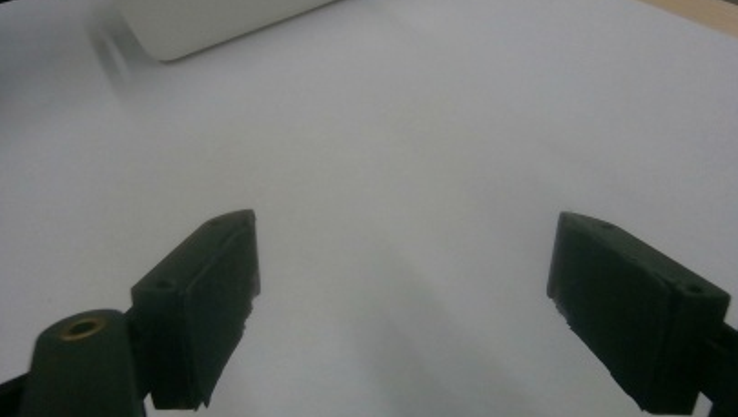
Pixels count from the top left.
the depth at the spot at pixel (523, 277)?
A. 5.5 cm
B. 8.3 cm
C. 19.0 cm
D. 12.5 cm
C
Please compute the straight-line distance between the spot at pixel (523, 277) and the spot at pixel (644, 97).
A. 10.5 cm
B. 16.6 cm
B
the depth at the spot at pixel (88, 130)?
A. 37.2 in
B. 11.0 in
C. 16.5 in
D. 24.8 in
B
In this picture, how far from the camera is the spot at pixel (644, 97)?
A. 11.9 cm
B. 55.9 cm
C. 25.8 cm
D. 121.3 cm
C
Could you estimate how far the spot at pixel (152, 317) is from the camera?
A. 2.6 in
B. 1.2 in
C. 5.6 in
A
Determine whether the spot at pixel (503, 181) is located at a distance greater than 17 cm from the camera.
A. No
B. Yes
B
